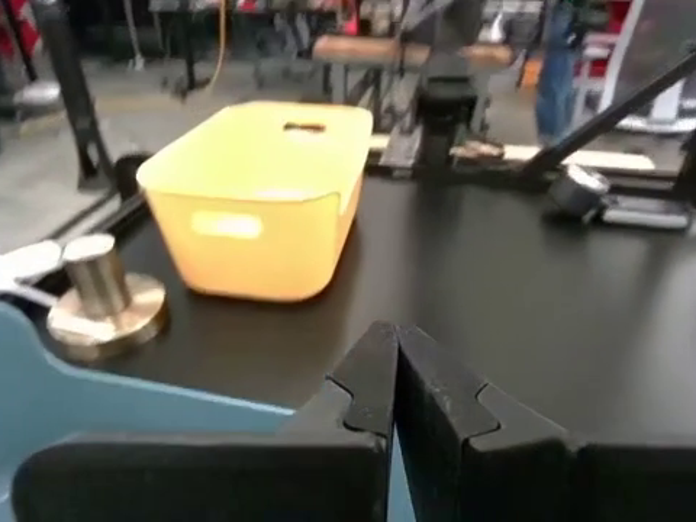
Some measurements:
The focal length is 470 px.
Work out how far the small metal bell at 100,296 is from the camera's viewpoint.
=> ~17.9 in
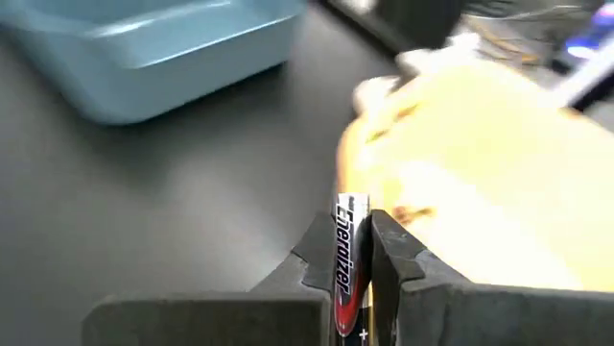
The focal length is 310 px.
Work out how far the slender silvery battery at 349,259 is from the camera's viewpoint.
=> ~3.8 in
